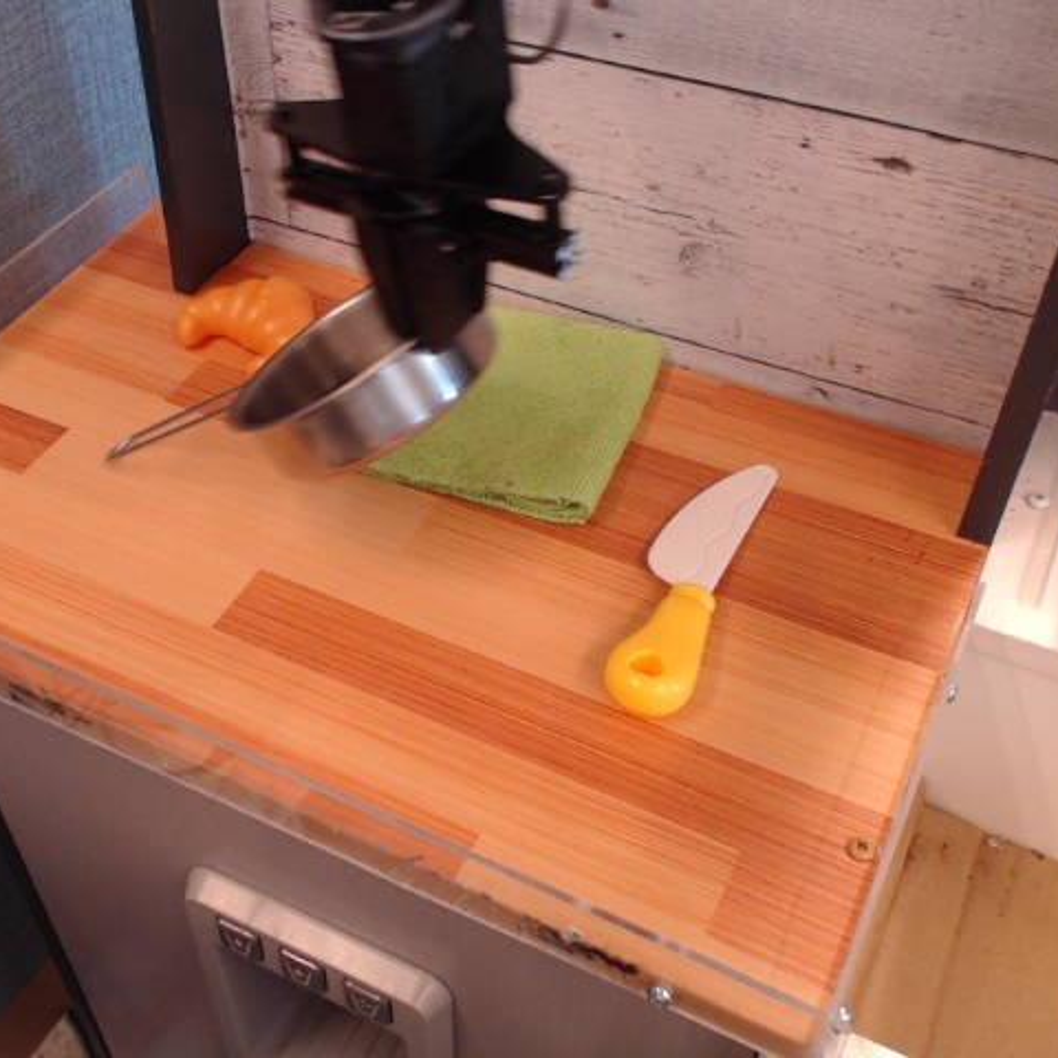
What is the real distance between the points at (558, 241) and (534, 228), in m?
0.010
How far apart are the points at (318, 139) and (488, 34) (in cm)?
5.8
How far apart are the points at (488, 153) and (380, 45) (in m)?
0.050
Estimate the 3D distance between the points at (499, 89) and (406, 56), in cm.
4.7
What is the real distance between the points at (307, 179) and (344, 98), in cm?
4.9
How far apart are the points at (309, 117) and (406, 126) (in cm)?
5.1
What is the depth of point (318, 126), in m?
0.395
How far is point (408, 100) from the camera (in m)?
0.352
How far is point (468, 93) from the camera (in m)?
0.370
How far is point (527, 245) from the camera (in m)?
0.375
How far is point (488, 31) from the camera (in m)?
0.368
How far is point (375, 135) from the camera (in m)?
0.369
